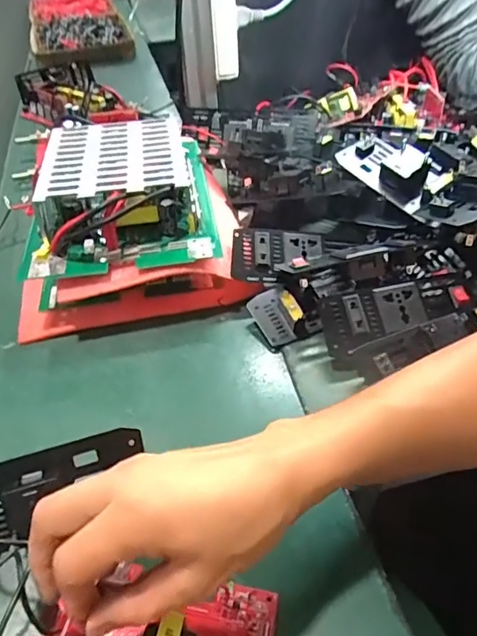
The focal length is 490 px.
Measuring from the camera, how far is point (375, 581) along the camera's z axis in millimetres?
300

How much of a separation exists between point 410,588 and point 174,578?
11.37 inches

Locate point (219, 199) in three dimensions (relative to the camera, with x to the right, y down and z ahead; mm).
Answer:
(-22, -133, 555)

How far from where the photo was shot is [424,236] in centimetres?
49.4

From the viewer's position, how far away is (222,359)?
439mm

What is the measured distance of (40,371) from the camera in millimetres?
430

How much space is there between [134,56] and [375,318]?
966 mm

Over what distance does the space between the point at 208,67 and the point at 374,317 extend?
1.466 feet

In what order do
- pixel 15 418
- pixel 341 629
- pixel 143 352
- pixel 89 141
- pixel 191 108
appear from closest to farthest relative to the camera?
1. pixel 341 629
2. pixel 15 418
3. pixel 143 352
4. pixel 89 141
5. pixel 191 108

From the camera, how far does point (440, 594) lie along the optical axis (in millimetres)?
421

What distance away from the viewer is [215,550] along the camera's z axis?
22.6cm

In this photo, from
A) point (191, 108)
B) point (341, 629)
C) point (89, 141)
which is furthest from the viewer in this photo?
point (191, 108)

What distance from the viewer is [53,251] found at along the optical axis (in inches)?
17.71

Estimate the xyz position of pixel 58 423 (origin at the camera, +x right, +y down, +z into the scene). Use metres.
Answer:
(-0.146, 0.085, 0.395)

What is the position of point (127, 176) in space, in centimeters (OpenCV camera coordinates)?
(-10.3, -13.0, 45.1)

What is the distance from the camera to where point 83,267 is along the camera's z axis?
446 mm

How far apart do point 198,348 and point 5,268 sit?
259mm

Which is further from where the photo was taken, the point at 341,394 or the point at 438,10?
the point at 438,10

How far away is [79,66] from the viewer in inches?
35.88

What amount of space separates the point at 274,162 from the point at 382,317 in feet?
0.824

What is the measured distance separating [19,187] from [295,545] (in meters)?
0.609

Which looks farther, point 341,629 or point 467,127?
point 467,127

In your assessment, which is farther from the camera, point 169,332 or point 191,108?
point 191,108
